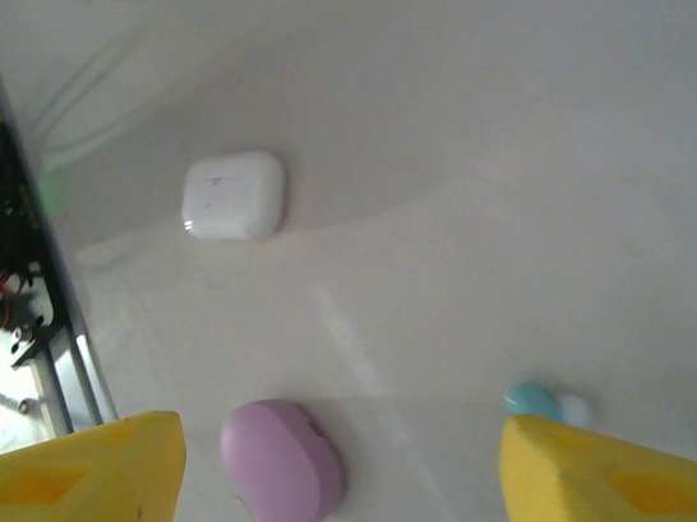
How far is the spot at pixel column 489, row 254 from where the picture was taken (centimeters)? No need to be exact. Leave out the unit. 20
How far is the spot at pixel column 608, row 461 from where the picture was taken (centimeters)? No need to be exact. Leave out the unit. 7
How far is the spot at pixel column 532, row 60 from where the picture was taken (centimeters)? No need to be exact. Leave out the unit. 20
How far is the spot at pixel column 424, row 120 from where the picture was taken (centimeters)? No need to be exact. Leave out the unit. 22
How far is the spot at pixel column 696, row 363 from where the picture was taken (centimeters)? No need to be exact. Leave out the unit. 16
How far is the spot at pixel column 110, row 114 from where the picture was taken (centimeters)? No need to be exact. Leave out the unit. 33
